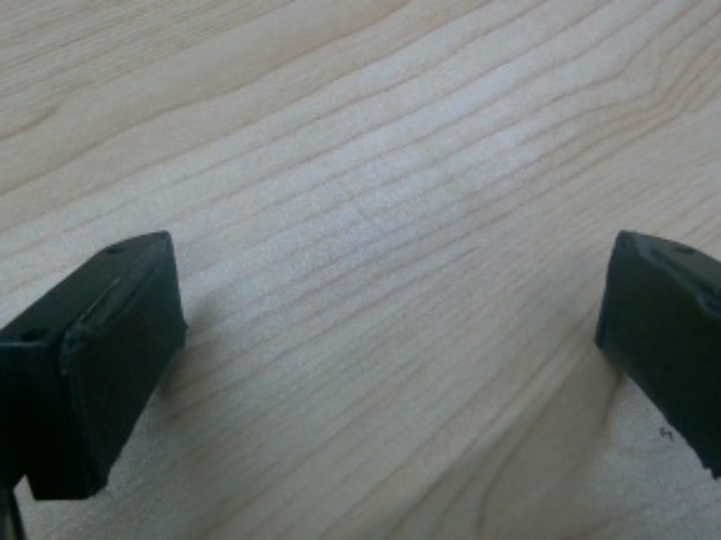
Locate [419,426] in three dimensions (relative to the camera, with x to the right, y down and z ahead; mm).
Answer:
(11, 29, 94)

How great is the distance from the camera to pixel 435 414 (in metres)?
0.095

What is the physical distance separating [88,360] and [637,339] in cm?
8.0

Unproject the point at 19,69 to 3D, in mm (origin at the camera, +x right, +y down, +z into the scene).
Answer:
(-88, -52, 128)

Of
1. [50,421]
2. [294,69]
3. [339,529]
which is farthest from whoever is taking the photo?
[294,69]

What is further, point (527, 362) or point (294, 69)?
point (294, 69)

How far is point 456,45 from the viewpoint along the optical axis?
0.436 ft

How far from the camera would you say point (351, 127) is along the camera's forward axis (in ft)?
0.398

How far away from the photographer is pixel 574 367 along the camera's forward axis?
98 millimetres

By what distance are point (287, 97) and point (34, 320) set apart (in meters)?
0.083

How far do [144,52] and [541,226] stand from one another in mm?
108

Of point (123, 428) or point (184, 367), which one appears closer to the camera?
point (123, 428)

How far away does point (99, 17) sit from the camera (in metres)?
0.136

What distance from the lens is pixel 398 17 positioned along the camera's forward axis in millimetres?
137

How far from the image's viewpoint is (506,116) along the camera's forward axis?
12.3 centimetres

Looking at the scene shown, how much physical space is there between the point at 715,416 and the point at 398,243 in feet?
0.204

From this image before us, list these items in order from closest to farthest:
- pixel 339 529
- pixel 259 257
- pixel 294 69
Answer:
pixel 339 529 < pixel 259 257 < pixel 294 69

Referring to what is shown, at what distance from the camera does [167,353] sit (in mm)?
87

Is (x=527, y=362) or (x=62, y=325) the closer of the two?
(x=62, y=325)

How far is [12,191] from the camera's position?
4.47 inches

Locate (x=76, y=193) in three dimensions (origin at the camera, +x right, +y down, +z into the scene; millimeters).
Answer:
(-64, -17, 113)

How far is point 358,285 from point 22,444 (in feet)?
0.205
